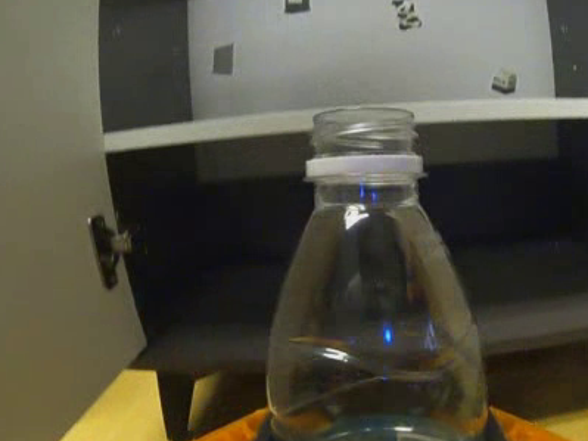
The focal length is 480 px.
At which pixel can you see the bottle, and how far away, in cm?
(378,384), 10.4 cm

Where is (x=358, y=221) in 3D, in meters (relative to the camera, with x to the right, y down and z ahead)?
(0.016, 0.000, 0.114)

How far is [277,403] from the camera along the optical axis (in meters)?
0.119

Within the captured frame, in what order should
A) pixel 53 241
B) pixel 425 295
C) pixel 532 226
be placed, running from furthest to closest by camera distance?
pixel 532 226 > pixel 53 241 > pixel 425 295

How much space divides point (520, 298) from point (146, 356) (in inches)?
12.89

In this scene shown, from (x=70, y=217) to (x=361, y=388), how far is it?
0.260m

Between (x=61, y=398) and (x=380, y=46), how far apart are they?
0.555 m

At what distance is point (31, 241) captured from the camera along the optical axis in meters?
0.255

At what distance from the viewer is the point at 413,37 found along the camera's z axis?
1.823 ft

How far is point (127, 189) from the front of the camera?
38.1cm

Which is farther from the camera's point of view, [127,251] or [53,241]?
[127,251]

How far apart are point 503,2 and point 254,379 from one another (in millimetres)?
631

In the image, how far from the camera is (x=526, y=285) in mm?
398

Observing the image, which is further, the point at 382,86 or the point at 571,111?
the point at 382,86

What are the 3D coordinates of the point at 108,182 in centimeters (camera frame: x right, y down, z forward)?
(-14.6, -3.3, 34.8)

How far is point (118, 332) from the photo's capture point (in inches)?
13.44

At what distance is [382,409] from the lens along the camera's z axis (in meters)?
0.104

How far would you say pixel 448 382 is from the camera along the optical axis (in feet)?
0.344
